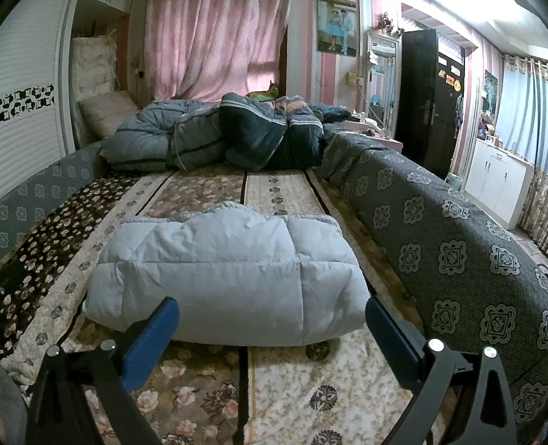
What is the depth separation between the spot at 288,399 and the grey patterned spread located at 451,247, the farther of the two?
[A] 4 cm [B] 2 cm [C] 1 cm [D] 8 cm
[D]

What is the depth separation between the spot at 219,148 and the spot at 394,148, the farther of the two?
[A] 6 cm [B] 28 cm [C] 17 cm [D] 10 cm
[B]

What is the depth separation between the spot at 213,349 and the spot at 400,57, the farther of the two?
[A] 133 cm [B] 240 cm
[A]

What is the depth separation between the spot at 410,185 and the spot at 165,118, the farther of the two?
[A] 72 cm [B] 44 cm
[A]

